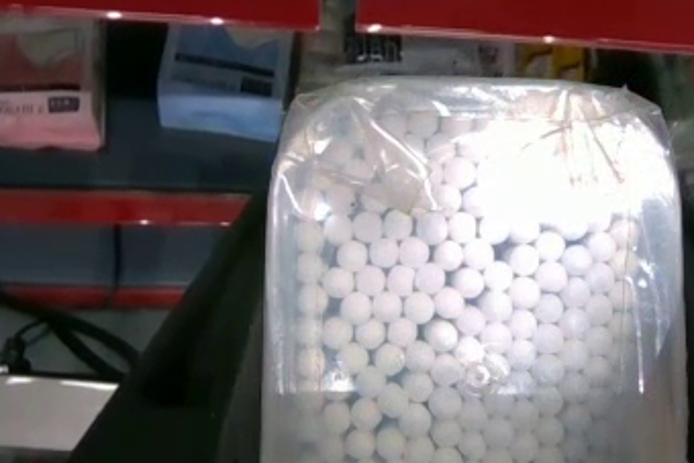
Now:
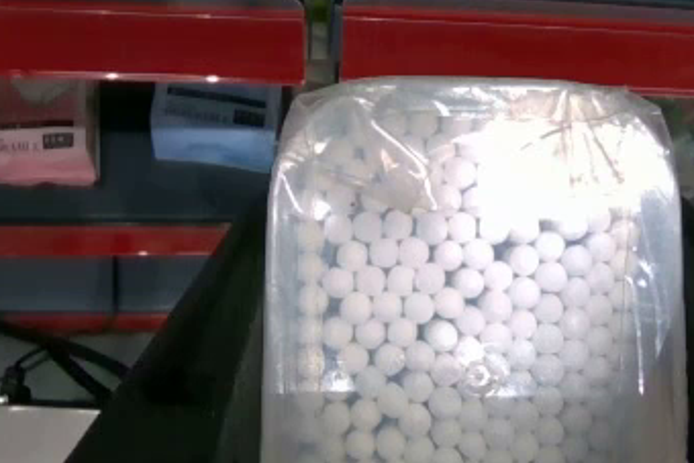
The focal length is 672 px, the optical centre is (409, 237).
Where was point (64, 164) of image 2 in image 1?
[69, 128]
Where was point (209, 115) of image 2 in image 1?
[216, 82]
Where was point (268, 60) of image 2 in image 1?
[281, 3]
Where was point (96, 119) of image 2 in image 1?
[103, 83]
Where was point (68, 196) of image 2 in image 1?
[72, 161]
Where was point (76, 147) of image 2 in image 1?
[82, 111]
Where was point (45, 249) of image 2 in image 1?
[48, 216]
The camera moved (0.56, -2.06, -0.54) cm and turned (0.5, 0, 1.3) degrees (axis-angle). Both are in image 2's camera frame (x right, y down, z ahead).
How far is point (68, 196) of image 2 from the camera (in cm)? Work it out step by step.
In image 1: (72, 161)
Lens distortion: small
Corrected for the turn = (72, 161) rotated by (-0.5, 0, -1.3) degrees = (71, 175)
Parallax in y = 175 - 196 = -21 px
Pixels from centre = 175 - 237 = -62 px
Depth = (focal length * move down - pixels from centre * move ahead) / parallax = (672 * (-2.06) - (-62) * (-0.54)) / (-21) = (-1384.32 - 33.48) / (-21) = -1417.8 / (-21) = 67.5 cm
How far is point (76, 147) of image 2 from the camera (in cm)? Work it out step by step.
In image 1: (82, 111)
Lens distortion: small
Corrected for the turn = (82, 111) rotated by (-0.5, 0, -1.3) degrees = (80, 124)
Parallax in y = 124 - 147 = -23 px
Pixels from centre = 124 - 237 = -113 px
Depth = (focal length * move down - pixels from centre * move ahead) / parallax = (672 * (-2.06) - (-113) * (-0.54)) / (-23) = (-1384.32 - 61.02) / (-23) = -1445.34 / (-23) = 62.8 cm
